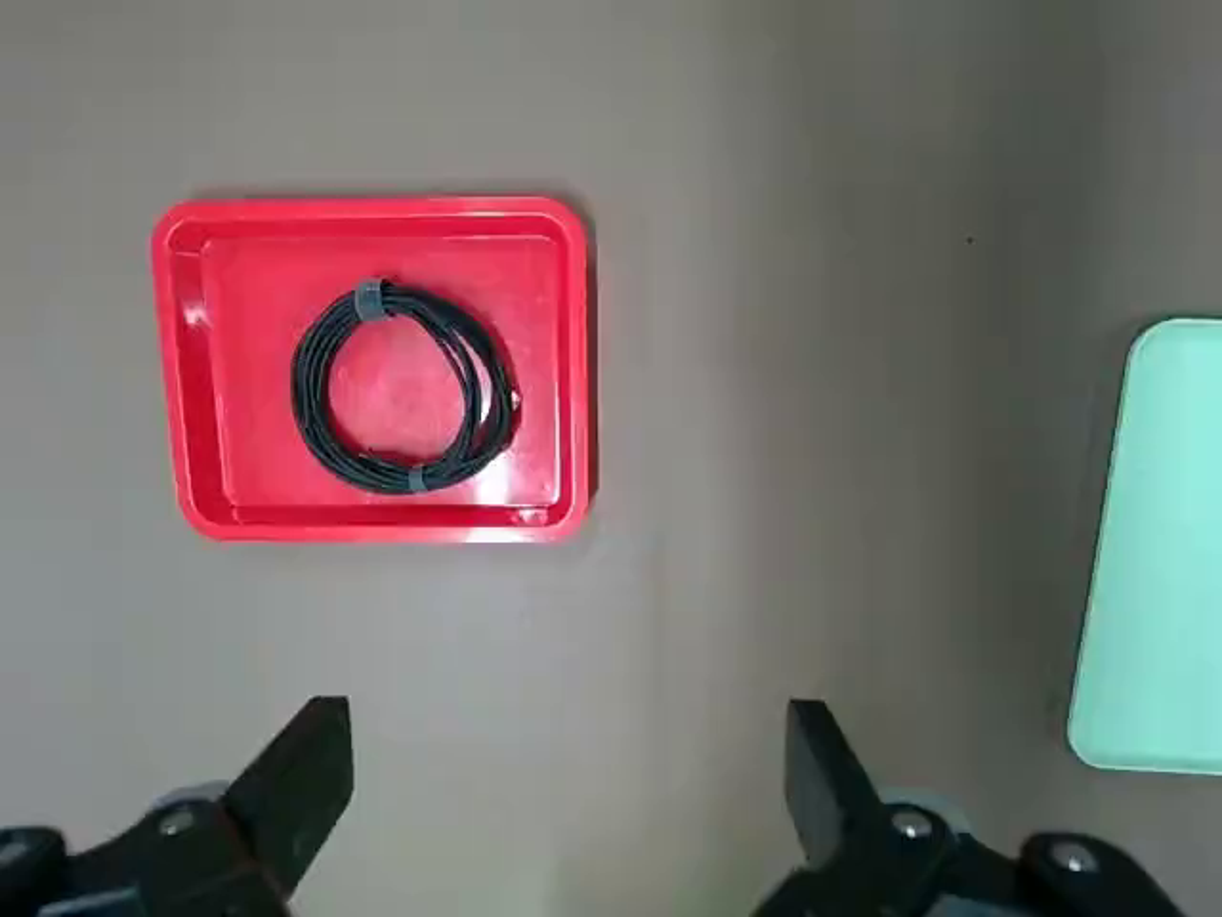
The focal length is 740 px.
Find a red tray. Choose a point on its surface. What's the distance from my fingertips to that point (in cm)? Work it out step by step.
Where the fingertips would meet: at (575, 709), depth ≈ 15.6 cm
Red tray: at (249, 272), depth ≈ 59.2 cm
Ahead = object depth − fingertip depth = 59.2 − 15.6 = 43.6 cm
Right of the fingertips ≈ -28.5 cm
Down from the fingertips ≈ -20.9 cm
Distance = √(ahead² + right² + down²) = √(43.6² + (-28.5)² + (-20.9)²) = 56.1 cm
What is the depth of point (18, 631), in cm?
65.0
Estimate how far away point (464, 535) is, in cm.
59.6
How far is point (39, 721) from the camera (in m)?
0.664
